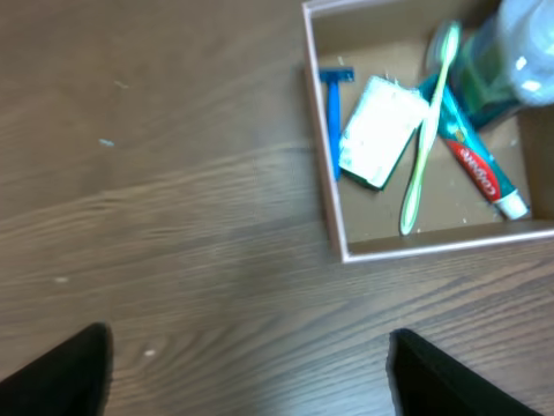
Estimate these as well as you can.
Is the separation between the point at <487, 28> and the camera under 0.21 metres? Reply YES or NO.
NO
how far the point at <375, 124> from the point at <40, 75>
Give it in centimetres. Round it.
I get 36 centimetres.
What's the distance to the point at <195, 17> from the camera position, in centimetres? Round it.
Depth: 38 centimetres.
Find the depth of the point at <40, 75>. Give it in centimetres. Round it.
Estimated at 39 centimetres.
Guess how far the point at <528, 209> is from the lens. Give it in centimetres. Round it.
34 centimetres, roughly.
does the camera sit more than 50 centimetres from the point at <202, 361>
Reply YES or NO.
NO
